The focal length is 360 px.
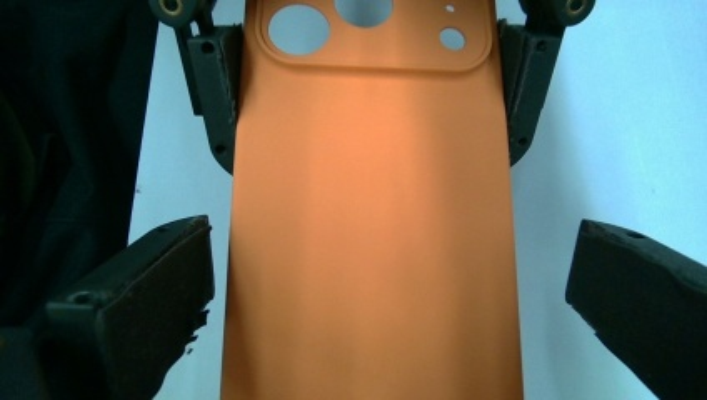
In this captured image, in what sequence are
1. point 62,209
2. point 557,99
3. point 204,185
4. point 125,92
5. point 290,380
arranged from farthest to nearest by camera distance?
point 125,92, point 62,209, point 557,99, point 204,185, point 290,380

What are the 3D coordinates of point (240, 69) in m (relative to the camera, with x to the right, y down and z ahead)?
(-0.031, -0.036, 0.099)

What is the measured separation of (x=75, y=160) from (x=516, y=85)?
25.5 centimetres

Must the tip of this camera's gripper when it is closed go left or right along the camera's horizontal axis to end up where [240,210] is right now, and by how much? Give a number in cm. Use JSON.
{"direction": "left", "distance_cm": 3.8}

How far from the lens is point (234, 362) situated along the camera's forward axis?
9.0 cm

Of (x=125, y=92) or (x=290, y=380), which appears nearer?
(x=290, y=380)

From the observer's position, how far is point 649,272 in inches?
2.65

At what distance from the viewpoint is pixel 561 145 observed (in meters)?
0.191

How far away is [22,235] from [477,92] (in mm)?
261

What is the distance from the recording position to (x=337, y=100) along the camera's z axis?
0.324 ft

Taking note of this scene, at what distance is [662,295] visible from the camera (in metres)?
0.065

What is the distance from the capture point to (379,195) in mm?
97

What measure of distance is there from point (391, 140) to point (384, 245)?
1.11 inches

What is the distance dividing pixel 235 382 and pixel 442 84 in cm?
9.6

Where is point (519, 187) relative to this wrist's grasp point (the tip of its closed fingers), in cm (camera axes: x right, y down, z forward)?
(7.5, -1.3, 7.0)

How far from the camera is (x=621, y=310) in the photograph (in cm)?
7.4

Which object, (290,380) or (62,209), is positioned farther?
(62,209)

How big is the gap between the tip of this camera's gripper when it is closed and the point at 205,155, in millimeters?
109

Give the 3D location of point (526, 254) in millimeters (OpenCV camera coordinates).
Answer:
(83, 26, 173)

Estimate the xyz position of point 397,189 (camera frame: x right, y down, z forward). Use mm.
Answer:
(12, -3, 97)

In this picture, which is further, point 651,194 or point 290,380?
point 651,194

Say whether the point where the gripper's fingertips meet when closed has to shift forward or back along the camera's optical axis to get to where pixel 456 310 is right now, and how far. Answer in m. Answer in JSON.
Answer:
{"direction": "back", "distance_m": 0.018}

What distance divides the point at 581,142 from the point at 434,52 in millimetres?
135

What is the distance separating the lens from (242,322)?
9.1cm

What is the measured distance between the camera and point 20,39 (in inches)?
9.43

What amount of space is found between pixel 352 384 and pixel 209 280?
0.045 meters

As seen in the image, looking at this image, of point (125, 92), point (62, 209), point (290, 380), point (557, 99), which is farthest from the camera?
point (125, 92)
